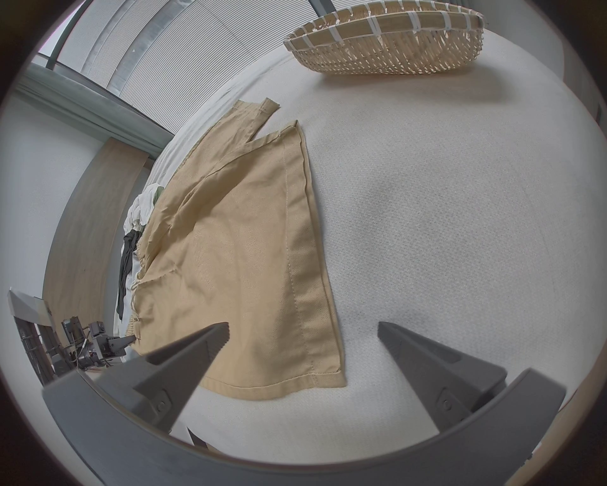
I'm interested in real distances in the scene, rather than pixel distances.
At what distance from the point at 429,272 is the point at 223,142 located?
12.55 inches

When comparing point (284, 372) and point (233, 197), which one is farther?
point (233, 197)

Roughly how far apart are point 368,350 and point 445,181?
4.47 inches

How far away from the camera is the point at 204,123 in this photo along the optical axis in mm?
401

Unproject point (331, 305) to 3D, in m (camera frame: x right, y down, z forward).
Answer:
(0.018, 0.039, 0.098)

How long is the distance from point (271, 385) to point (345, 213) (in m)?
0.142

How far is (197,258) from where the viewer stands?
19.5cm

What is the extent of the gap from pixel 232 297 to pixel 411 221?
0.158 meters

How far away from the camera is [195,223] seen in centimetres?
21.3

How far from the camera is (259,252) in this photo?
5.52 inches

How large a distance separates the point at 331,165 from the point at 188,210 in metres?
0.204

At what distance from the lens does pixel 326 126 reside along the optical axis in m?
0.135

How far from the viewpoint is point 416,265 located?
79 millimetres

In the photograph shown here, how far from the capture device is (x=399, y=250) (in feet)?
0.281

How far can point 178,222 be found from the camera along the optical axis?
8.49 inches

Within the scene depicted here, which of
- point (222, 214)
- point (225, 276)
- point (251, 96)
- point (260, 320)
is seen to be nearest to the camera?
point (260, 320)

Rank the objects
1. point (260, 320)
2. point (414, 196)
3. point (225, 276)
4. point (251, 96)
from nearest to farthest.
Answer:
point (414, 196), point (260, 320), point (225, 276), point (251, 96)

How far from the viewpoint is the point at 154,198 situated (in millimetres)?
424

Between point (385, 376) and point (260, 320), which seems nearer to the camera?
point (385, 376)

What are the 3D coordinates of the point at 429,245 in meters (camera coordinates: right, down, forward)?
(0.071, 0.001, 0.078)

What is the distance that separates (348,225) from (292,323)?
0.075 m

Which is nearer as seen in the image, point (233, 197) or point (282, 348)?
point (282, 348)

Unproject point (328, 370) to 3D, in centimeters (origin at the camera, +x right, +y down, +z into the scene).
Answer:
(1.6, 8.1, 8.8)
